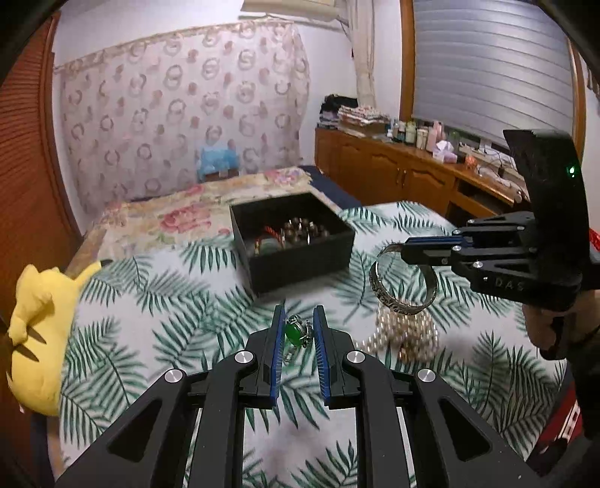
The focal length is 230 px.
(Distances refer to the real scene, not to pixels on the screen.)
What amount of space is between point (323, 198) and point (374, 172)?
26.55 inches

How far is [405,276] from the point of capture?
28.7 cm

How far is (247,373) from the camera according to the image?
7.0cm

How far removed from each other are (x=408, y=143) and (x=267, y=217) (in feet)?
5.558

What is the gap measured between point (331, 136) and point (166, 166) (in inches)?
58.84

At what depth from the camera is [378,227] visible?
14.97 inches

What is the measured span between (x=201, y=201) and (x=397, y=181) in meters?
1.233

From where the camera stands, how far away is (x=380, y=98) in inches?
65.77

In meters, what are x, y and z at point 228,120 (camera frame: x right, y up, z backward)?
(-0.619, 1.178, -1.699)

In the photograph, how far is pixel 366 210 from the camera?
428 mm

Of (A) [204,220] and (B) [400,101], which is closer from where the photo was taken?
(A) [204,220]

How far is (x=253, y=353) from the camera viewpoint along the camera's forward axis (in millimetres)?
76

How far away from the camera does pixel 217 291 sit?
26.0 centimetres

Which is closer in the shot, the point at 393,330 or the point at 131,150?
the point at 393,330

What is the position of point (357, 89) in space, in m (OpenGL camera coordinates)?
(0.545, 1.558, -1.712)

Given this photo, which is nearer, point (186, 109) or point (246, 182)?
point (246, 182)

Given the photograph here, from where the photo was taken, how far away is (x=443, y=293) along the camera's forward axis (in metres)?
0.260
